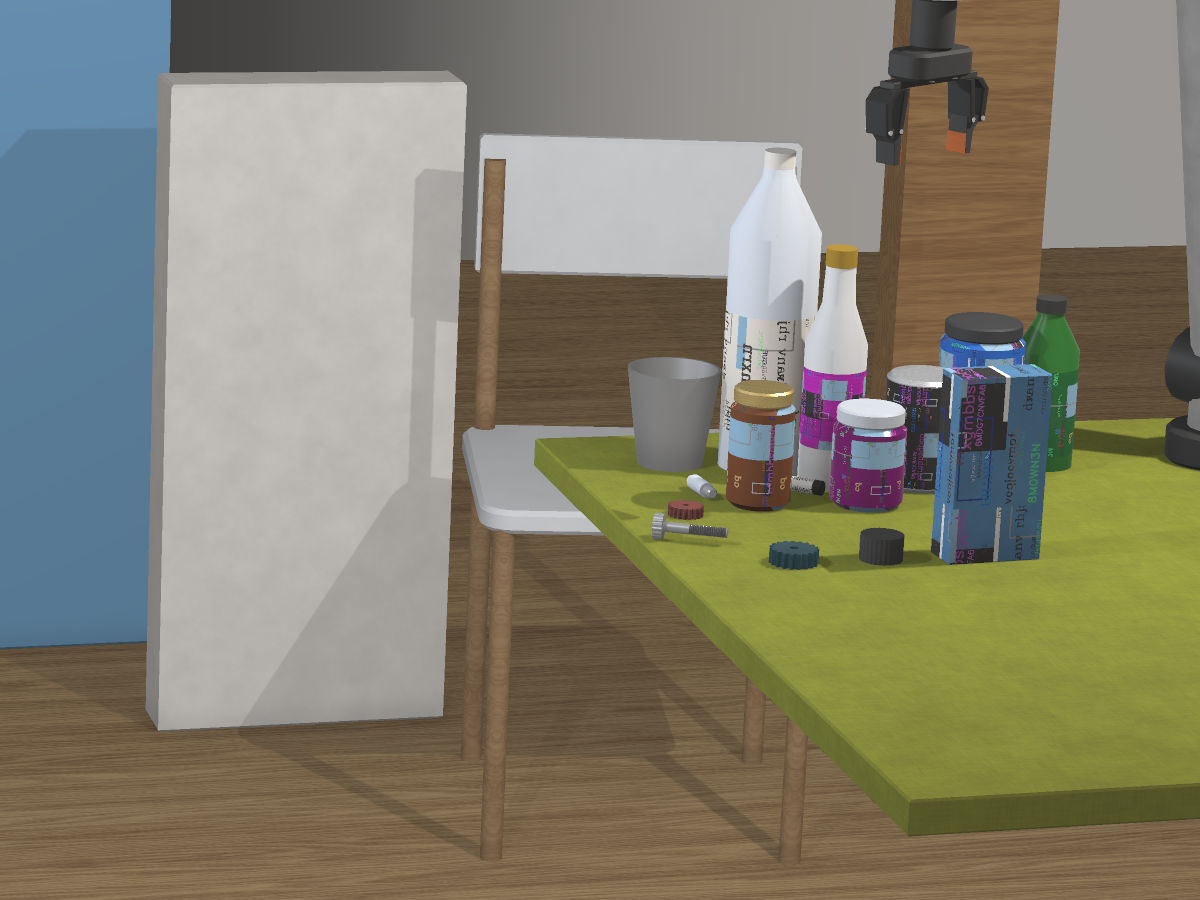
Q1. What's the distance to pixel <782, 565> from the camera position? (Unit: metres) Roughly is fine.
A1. approx. 4.0 m

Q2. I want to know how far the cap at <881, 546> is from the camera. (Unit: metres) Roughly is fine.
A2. approx. 4.0 m

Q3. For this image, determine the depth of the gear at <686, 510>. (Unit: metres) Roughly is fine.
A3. approx. 4.1 m

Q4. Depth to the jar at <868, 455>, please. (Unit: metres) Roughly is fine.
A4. approx. 4.2 m

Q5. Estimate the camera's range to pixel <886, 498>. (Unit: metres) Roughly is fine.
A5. approx. 4.2 m

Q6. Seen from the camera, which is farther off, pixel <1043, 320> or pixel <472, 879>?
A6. pixel <472, 879>

